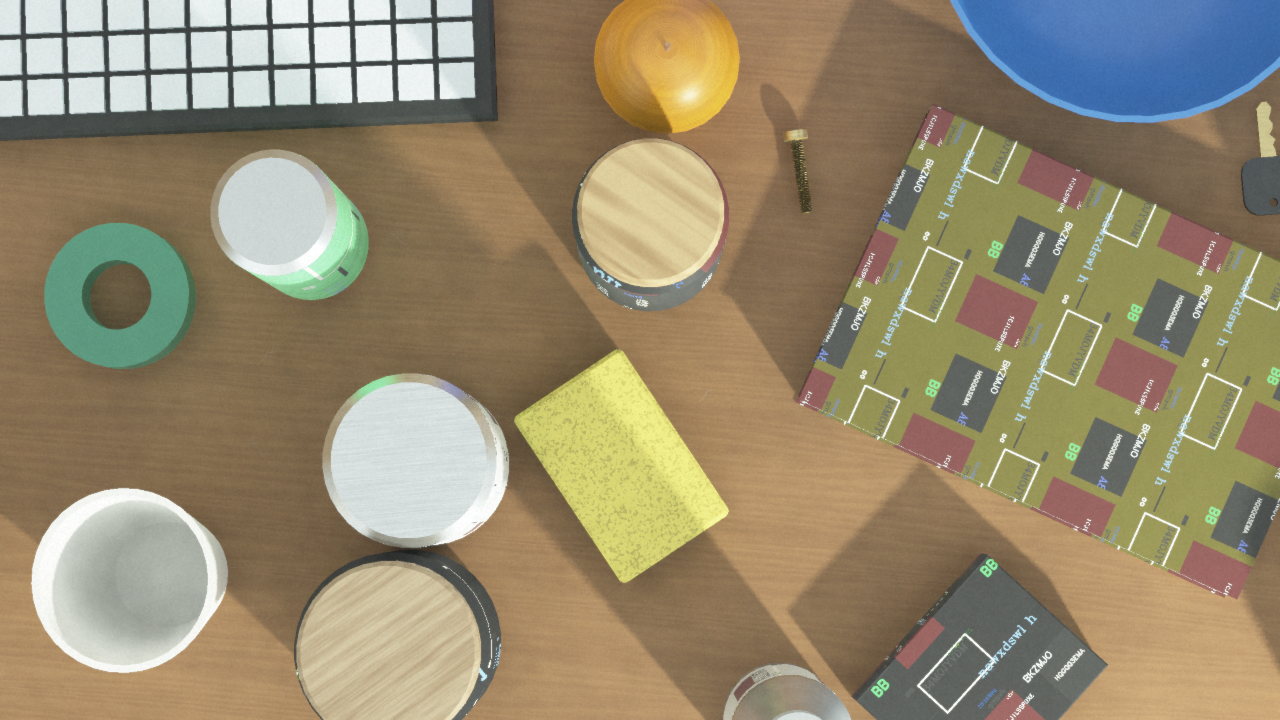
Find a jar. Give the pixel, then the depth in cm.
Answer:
(650, 223), 111.1 cm

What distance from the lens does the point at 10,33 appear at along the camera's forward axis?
1219 millimetres

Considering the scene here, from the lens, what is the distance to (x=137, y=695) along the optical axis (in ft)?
3.999

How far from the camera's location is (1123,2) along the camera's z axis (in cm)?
123.3

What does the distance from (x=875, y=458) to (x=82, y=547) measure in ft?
1.187

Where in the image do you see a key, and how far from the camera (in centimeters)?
(1262, 170), 122.9 centimeters

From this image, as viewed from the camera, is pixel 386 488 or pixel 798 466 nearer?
pixel 386 488

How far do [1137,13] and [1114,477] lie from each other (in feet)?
0.717

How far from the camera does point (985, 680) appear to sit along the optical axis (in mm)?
1193

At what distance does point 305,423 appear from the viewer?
1226mm

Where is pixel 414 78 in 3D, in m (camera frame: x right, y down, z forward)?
(-0.104, -0.130, 1.218)

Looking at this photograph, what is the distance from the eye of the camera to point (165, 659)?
1.112 meters

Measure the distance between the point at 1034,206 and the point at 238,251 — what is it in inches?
14.31

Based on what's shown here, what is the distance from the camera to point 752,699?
1.105m

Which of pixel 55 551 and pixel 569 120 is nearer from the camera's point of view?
pixel 55 551

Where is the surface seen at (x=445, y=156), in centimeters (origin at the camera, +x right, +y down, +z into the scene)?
(-9.1, -9.5, 123.3)

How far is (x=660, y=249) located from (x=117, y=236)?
0.882 feet

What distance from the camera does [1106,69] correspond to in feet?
4.005
